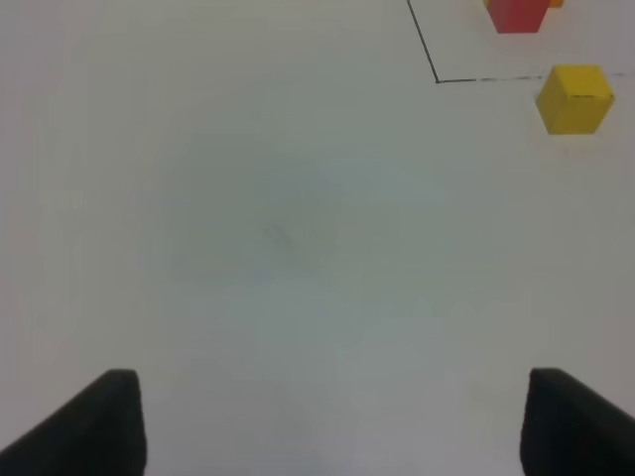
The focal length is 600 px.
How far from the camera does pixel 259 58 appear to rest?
52.9 centimetres

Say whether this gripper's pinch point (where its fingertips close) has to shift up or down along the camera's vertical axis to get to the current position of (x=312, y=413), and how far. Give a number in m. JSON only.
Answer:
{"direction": "down", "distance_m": 0.070}

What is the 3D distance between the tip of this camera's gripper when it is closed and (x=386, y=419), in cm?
24.5

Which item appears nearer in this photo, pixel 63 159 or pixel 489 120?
pixel 63 159

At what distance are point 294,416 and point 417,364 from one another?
8.3 centimetres

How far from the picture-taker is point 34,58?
20.06 inches

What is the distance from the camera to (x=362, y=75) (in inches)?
20.69

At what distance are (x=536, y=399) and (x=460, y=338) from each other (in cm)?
28.1

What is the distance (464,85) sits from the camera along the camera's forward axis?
52.6 centimetres

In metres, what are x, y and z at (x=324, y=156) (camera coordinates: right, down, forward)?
(0.002, -0.067, 0.471)

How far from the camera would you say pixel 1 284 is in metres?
0.389

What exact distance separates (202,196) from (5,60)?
8.75 inches

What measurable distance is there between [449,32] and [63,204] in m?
0.373

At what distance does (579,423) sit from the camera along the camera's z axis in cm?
10.2

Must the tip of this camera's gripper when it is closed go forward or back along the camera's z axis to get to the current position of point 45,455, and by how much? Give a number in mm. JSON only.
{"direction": "back", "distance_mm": 32}

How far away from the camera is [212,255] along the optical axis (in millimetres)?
412

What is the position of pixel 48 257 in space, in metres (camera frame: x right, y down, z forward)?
(-0.182, 0.010, 0.402)

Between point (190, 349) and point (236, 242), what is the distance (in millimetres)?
84

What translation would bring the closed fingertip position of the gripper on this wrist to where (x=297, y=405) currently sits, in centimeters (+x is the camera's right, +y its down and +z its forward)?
(-1.9, 6.6, 23.2)

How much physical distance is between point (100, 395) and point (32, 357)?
289 millimetres

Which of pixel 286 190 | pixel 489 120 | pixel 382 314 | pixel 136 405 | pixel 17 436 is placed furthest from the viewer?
pixel 489 120

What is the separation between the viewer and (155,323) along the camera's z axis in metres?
0.380

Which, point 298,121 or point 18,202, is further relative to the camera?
point 298,121

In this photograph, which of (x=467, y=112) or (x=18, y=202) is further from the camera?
(x=467, y=112)

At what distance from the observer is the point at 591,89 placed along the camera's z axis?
0.469 meters

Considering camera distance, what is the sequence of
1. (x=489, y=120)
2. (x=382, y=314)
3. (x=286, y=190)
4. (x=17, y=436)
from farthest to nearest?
(x=489, y=120) > (x=286, y=190) > (x=382, y=314) > (x=17, y=436)

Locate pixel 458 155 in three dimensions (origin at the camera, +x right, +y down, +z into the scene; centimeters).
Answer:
(10.8, -6.9, 48.0)
